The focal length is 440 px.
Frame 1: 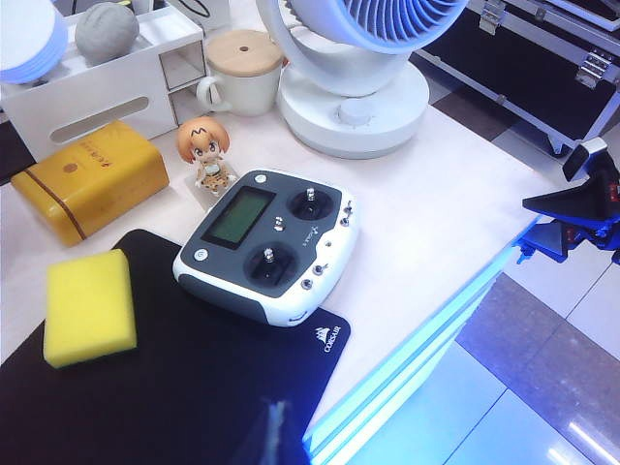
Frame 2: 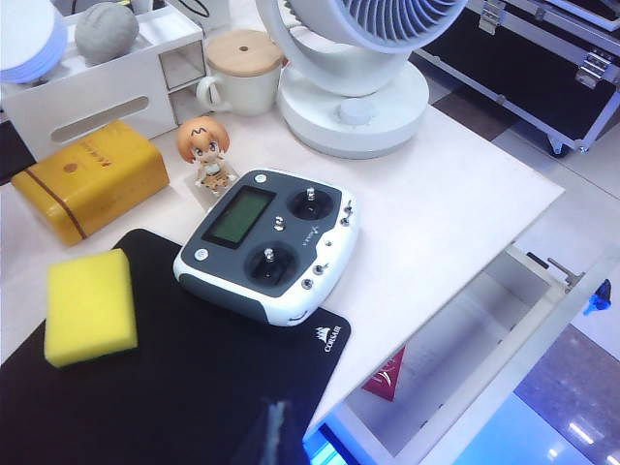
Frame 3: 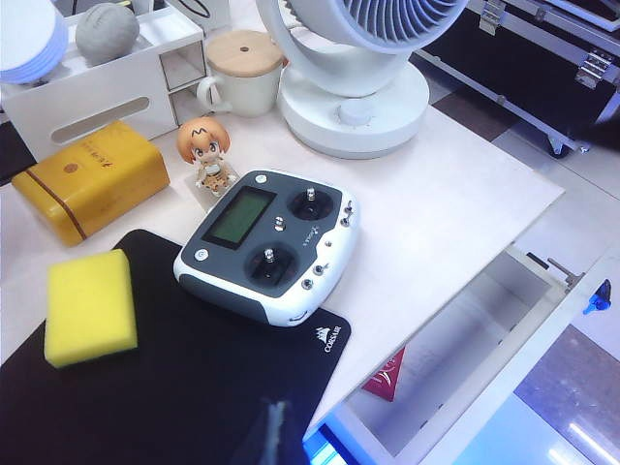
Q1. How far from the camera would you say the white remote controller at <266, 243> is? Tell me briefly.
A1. 43.4 centimeters from the camera.

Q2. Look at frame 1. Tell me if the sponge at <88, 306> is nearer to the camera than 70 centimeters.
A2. Yes.

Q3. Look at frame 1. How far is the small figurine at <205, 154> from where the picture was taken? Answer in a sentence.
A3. It's roughly 48.2 centimeters from the lens.

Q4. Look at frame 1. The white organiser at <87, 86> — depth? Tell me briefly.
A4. Close to 48.8 centimeters.

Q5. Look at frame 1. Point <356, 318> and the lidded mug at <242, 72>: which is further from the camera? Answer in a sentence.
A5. The lidded mug at <242, 72> is the farther one.

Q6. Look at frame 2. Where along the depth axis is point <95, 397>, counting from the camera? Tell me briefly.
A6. About 38.6 centimeters from the camera.

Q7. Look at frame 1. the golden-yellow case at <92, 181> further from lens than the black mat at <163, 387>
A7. Yes.

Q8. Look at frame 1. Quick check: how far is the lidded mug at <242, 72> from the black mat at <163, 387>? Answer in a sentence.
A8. The distance is about 38.8 centimeters.

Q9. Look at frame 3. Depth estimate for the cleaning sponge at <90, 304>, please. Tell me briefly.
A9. Around 40.6 centimeters.

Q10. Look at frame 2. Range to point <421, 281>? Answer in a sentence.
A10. I'd say 47.9 centimeters.

